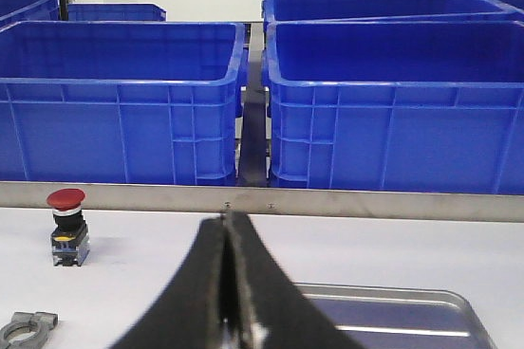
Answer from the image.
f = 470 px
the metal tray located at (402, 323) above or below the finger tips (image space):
below
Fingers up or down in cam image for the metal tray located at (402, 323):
down
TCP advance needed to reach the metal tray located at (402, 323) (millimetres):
223
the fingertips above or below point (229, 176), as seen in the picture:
below
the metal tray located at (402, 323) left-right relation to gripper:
right
